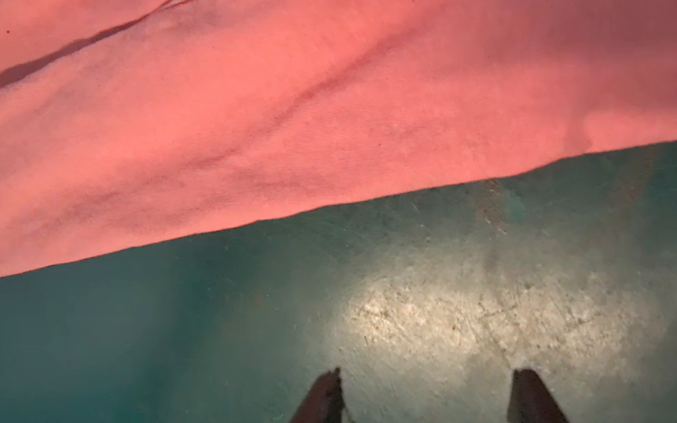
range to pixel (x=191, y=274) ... 0.27 metres.
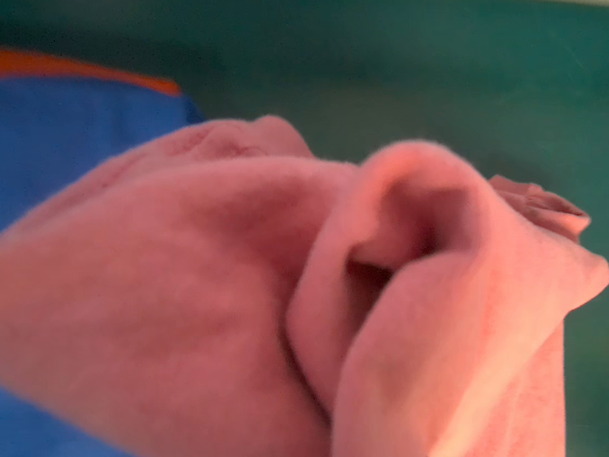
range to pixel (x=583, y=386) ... 0.22 metres.
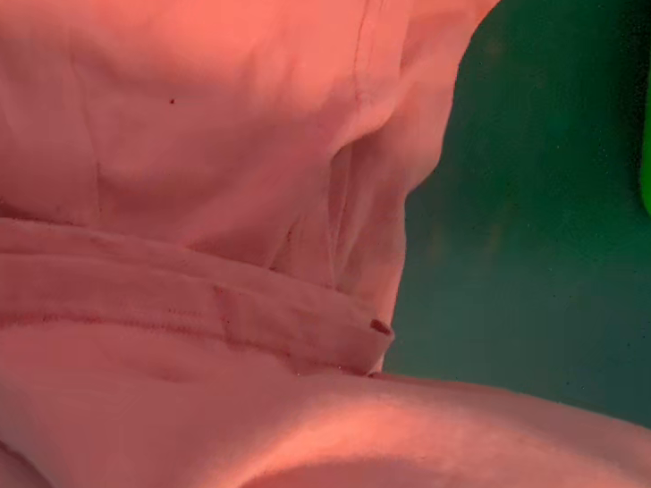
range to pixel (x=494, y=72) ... 0.37 metres.
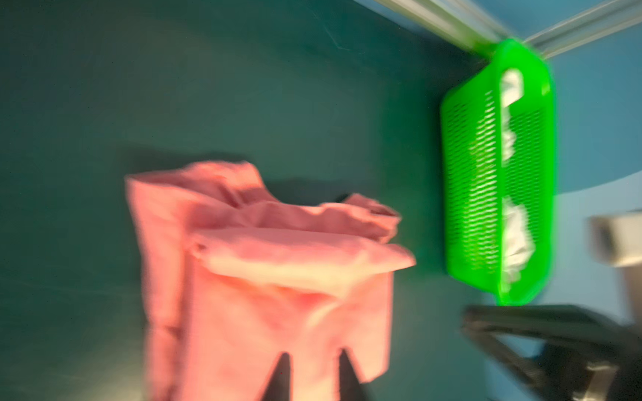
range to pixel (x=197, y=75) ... 0.21 metres.
